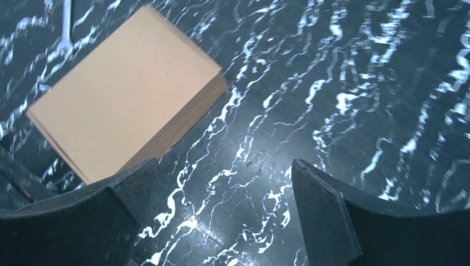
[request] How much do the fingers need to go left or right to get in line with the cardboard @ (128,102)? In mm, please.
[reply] left: 154mm
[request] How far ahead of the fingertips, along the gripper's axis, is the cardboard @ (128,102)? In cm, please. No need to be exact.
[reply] 19cm
